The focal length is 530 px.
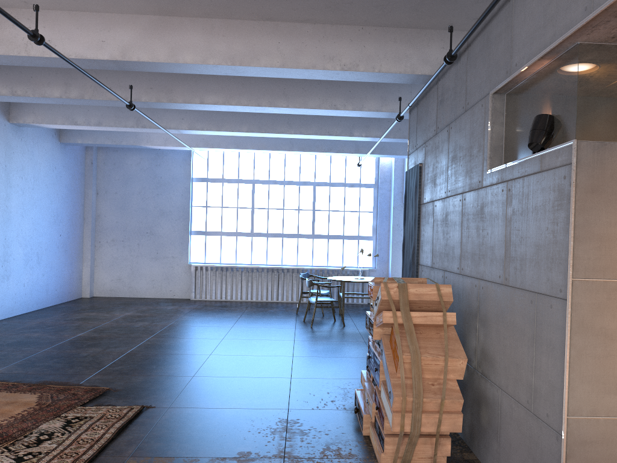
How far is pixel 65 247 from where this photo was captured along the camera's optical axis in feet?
38.7

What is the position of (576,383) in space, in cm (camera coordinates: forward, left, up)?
(271, -125, -71)

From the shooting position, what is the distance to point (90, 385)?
5.55 m

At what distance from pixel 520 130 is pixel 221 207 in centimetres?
1044

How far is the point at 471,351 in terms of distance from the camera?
4204 mm

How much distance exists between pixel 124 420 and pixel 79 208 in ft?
30.6

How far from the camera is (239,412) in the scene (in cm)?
485

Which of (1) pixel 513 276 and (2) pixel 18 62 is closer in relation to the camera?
(1) pixel 513 276

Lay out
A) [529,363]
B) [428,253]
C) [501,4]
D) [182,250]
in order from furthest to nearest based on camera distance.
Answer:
1. [182,250]
2. [428,253]
3. [501,4]
4. [529,363]

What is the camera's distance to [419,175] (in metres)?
6.21

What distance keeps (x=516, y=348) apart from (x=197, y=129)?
7697 mm

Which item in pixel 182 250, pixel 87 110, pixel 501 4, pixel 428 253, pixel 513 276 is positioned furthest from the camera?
pixel 182 250

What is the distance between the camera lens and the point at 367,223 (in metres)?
13.5

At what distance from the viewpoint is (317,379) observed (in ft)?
19.9

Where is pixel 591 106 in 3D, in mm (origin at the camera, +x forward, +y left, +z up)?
(2897, -1412, 742)

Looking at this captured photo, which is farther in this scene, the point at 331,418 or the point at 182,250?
the point at 182,250

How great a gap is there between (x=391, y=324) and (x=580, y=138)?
5.65 feet

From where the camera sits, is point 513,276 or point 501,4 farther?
point 501,4

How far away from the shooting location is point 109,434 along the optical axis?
4.15 meters

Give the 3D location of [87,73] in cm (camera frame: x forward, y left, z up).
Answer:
(561, 257, 179)

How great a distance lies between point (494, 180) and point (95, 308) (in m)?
9.54

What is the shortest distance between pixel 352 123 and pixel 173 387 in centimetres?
593

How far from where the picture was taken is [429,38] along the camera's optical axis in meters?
5.96
